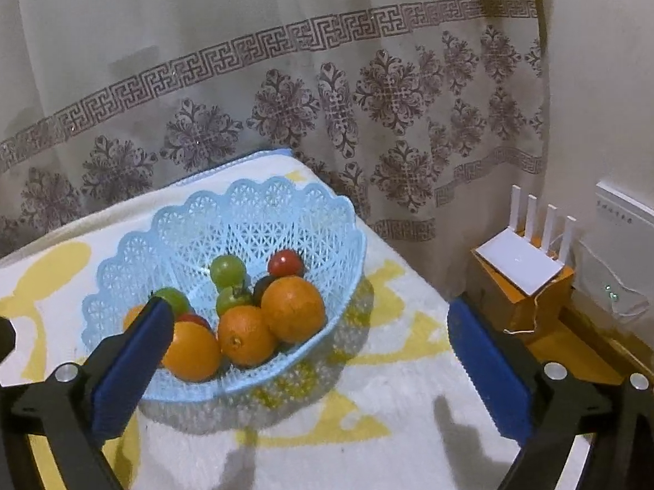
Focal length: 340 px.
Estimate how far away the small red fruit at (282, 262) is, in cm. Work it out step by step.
True size ≈ 2.7 cm
Opposite edges: (268, 264), (303, 261)
Size in the image = √((303 - 268)² + (264 - 261)²) = 35 px
Distance = focal length · true size / size in the image = 340 · 2.7 / 35 = 26.2 cm
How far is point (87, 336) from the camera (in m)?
0.184
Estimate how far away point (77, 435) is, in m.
0.044
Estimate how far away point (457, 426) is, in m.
0.138
